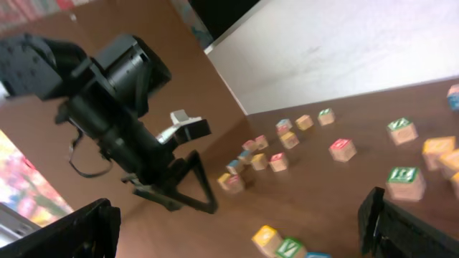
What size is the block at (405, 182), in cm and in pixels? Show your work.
True size ≈ 4.4 cm
Edges: (405, 167), (405, 200)
Apparent size = 200 − 167 = 33 px
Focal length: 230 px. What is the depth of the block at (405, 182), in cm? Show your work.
Distance from the camera = focal length × true size ÷ apparent size = 230 × 4.4 ÷ 33 = 30.7 cm
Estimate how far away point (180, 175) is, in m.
0.262
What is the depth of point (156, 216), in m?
0.716
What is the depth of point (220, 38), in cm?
102.2
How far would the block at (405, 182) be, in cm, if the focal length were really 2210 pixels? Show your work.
Distance from the camera = focal length × true size ÷ apparent size = 2210 × 4.4 ÷ 33 = 294.7 cm
